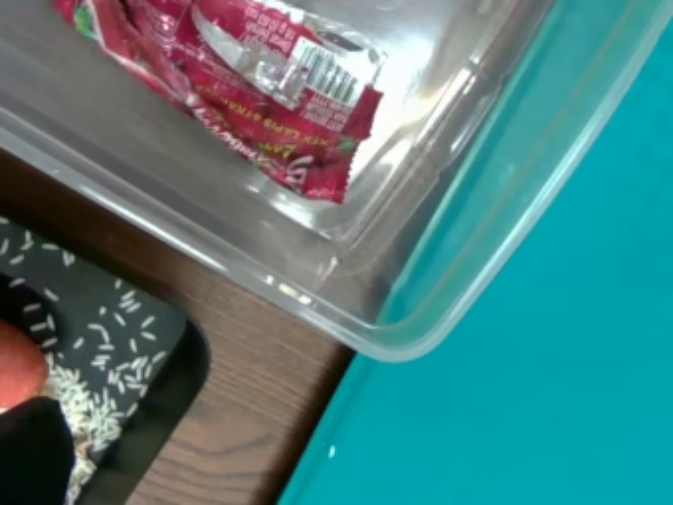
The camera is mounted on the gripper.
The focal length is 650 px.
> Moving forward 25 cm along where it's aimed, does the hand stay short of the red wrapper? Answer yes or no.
no
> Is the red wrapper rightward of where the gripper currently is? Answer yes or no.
no
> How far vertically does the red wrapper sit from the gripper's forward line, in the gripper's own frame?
up by 0.8 cm
